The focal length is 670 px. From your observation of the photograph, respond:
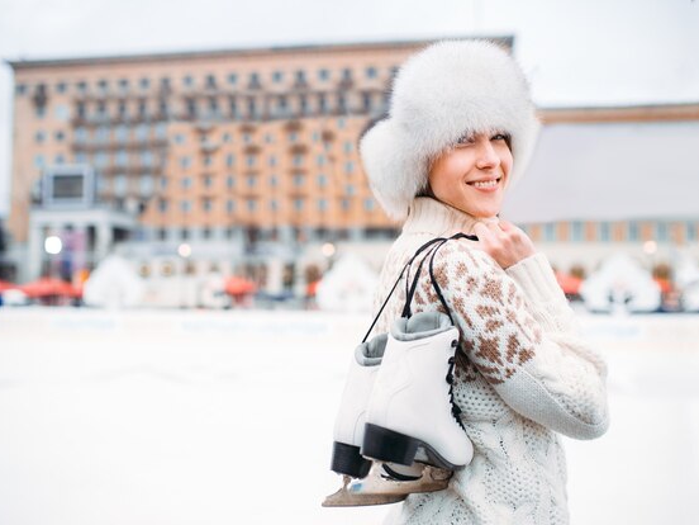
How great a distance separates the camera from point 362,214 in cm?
4010

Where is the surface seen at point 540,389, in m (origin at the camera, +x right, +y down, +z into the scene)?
(0.25, 0.16, 0.86)

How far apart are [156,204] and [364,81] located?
15.2 meters

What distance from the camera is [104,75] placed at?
43317 mm

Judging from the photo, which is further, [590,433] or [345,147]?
[345,147]

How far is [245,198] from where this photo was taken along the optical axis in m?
41.4

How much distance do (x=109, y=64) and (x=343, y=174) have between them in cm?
1718

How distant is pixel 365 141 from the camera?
1171 millimetres

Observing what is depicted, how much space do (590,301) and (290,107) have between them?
31.4 metres

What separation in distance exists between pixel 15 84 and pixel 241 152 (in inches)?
669

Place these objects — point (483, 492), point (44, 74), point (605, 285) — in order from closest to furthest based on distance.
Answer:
point (483, 492) < point (605, 285) < point (44, 74)

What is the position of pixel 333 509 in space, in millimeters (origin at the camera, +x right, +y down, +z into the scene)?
(-64, 1001, 2705)

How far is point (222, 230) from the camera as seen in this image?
4166cm

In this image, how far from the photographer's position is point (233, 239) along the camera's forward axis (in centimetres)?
4123

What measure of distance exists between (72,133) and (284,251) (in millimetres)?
17655

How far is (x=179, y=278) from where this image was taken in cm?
3437

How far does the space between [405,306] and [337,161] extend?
40.1m

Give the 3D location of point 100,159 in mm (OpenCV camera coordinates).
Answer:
(-16326, -6773, 43564)

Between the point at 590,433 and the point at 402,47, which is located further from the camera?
the point at 402,47

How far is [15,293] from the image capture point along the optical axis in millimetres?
20625

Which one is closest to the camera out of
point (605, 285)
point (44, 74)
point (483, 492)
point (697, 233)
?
point (483, 492)

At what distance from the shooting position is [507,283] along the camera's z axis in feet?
2.90

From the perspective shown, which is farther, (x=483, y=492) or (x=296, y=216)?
(x=296, y=216)
